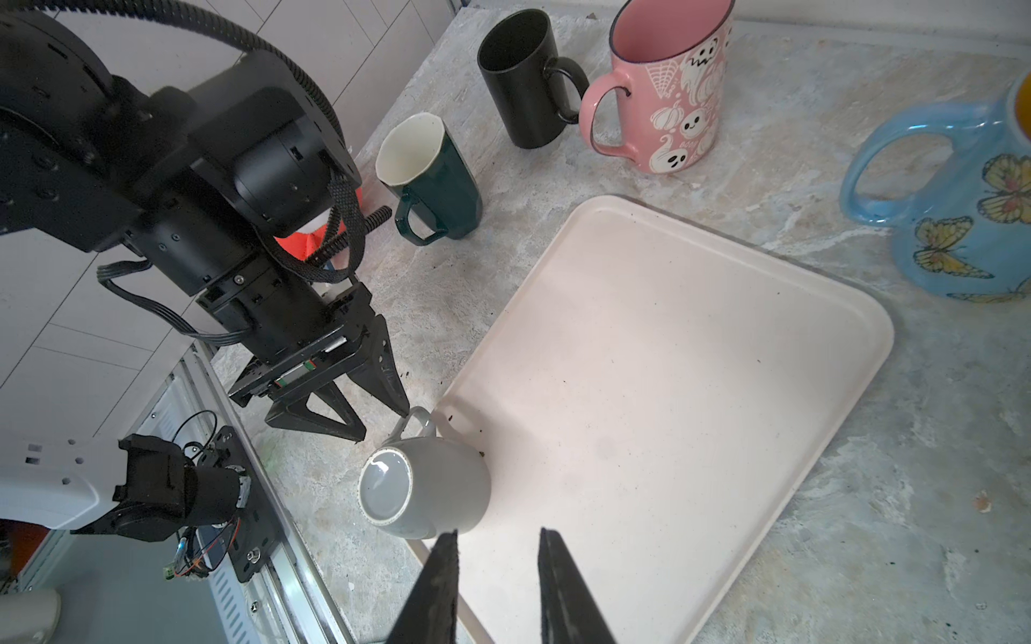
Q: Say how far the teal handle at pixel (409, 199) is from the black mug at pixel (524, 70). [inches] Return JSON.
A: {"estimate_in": 6.8}
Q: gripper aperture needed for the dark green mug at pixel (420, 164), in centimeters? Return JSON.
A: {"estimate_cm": 8.3}
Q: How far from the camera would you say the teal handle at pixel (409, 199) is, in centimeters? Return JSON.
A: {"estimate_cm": 37.3}
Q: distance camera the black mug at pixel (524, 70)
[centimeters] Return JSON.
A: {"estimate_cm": 37.2}
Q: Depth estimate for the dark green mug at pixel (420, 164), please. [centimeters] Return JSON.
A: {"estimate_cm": 38.6}
